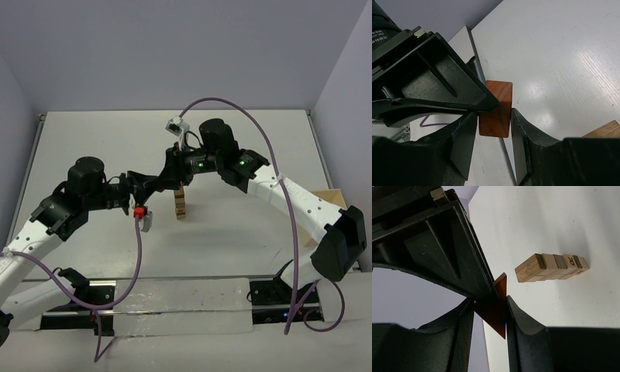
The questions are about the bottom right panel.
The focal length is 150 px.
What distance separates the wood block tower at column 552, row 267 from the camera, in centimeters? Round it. 27 cm
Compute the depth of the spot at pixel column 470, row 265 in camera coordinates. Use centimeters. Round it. 12 cm
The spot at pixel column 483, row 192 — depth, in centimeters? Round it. 71 cm
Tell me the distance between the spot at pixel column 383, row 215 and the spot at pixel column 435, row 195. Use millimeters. 39 mm
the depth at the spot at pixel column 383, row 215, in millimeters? 107 mm
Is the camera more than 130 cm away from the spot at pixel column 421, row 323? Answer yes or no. No
